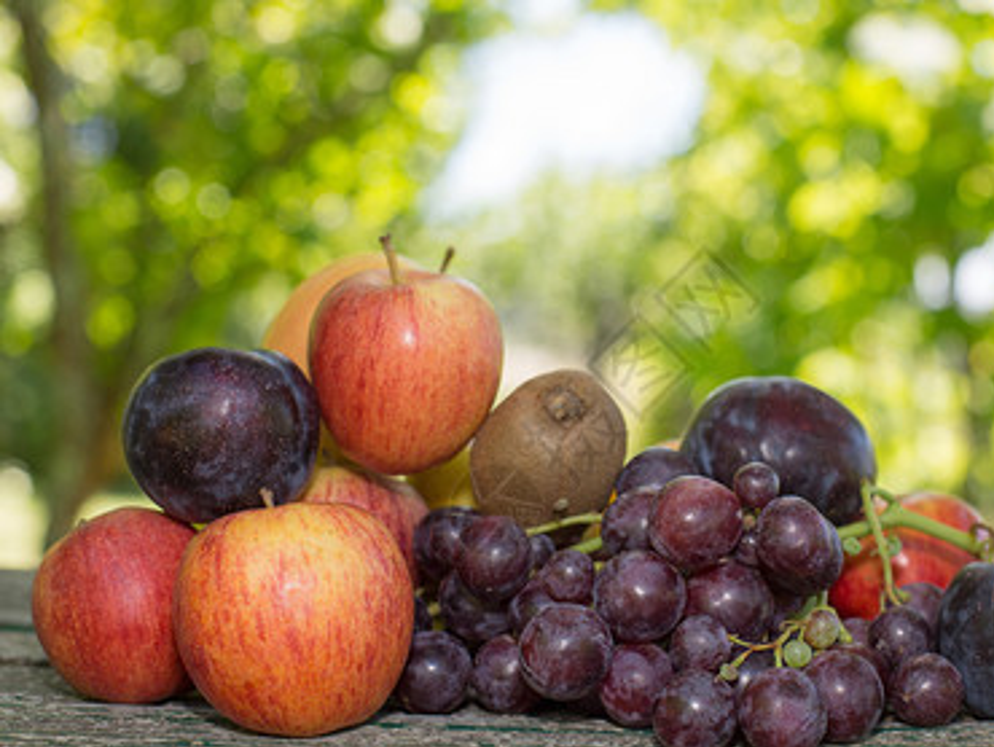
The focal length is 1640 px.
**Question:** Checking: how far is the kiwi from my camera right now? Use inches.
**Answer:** 20.1 inches.

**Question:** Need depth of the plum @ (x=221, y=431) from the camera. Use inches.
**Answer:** 18.4 inches.

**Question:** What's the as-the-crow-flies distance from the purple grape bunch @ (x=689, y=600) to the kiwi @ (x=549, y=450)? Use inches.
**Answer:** 2.6 inches.

